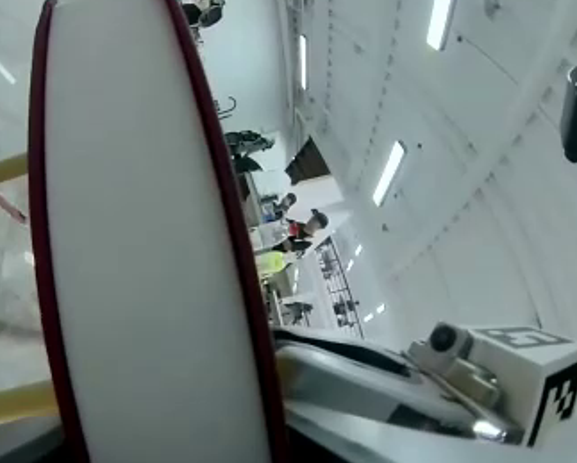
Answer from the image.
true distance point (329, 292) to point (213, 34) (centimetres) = 548.0
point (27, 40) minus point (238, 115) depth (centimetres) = -498.9
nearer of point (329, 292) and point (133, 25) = point (133, 25)
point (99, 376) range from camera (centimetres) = 5.2
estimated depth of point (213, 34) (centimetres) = 430.0
